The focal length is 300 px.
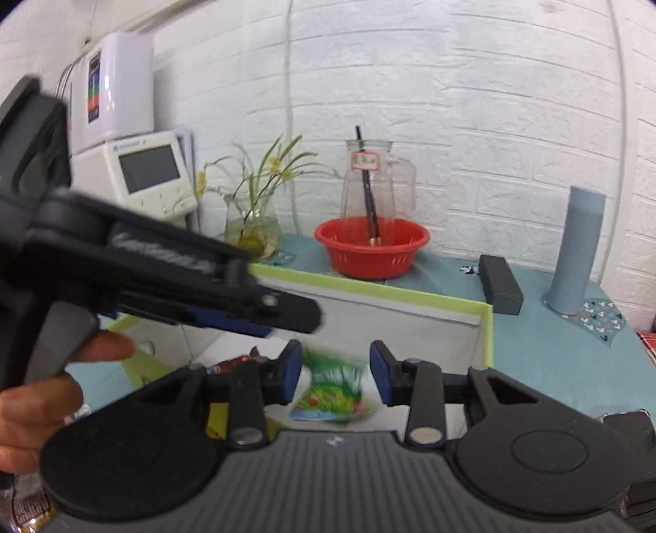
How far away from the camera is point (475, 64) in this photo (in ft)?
1.329

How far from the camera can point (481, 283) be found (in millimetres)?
464

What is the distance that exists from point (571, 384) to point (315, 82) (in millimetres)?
644

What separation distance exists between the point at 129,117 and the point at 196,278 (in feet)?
2.406

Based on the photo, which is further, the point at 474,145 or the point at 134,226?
the point at 474,145

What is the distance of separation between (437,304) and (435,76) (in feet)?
1.418

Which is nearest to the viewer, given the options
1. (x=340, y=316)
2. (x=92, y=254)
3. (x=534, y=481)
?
(x=534, y=481)

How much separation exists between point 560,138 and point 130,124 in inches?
35.89

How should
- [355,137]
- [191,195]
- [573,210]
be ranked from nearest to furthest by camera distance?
[573,210] < [355,137] < [191,195]

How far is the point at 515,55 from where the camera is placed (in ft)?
1.207

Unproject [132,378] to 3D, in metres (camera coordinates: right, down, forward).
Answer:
(-0.186, 0.096, 0.218)

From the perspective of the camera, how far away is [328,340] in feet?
1.014

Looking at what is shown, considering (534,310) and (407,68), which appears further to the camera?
(407,68)

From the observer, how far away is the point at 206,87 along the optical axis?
1.982 ft

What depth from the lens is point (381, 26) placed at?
0.431 metres

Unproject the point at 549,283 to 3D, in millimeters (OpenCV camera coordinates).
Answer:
(377, 19, 452)

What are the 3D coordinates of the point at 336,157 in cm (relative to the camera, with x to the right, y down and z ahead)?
(-0.3, -22.6, 57.4)

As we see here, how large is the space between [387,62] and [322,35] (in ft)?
0.495

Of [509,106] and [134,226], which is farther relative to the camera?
[509,106]

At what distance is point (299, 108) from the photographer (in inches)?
21.93

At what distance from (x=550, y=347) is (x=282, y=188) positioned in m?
0.582

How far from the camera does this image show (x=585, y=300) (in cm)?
39.1

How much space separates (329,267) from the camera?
52.5cm
